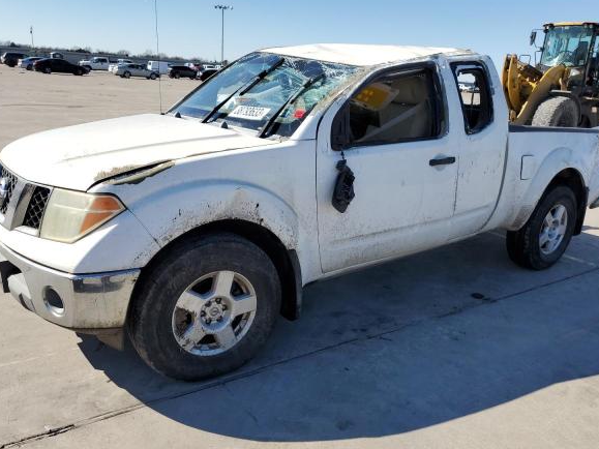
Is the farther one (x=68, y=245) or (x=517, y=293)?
(x=517, y=293)

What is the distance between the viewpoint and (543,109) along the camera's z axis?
1150 cm

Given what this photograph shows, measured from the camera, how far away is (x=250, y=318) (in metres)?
3.15

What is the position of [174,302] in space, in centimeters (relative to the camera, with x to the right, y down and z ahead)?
(-63, 40, 281)

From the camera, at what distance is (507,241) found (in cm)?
508

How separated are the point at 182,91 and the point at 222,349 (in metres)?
31.4

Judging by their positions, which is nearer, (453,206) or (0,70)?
(453,206)

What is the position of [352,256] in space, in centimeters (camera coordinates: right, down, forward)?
(34, 20, 354)

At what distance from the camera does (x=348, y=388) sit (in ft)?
10.1

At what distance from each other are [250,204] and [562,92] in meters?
11.0

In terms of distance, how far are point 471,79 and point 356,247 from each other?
5.72 ft

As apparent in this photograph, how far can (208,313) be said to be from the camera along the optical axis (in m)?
3.01

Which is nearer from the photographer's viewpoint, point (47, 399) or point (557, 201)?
point (47, 399)

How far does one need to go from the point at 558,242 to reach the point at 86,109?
1654 cm

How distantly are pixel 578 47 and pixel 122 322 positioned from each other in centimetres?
1342

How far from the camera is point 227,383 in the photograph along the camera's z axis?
309 centimetres

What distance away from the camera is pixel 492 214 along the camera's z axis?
4.41 metres

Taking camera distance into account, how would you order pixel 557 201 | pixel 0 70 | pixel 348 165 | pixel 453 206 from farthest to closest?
pixel 0 70
pixel 557 201
pixel 453 206
pixel 348 165

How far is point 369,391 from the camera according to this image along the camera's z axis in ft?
10.1

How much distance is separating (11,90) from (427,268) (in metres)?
25.6

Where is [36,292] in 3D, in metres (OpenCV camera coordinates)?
(-1.28, 0.33, 2.70)

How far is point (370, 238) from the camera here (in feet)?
11.7

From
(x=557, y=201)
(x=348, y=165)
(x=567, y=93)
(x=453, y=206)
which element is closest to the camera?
(x=348, y=165)
